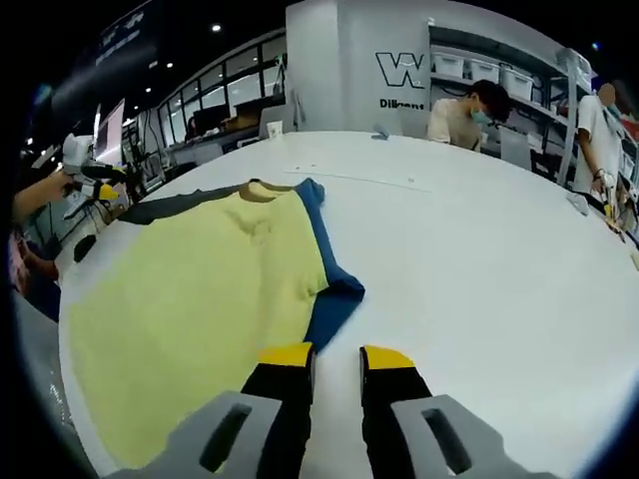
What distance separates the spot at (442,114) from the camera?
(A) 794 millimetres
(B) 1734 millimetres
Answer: (A) 794 millimetres
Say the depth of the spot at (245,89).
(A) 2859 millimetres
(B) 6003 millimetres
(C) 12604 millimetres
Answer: (A) 2859 millimetres
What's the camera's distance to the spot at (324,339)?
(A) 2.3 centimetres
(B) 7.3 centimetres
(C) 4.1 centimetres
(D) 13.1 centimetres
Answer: (D) 13.1 centimetres
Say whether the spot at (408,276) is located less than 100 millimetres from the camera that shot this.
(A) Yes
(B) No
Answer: (B) No
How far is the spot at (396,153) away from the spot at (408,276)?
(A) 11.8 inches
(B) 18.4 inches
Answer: (B) 18.4 inches
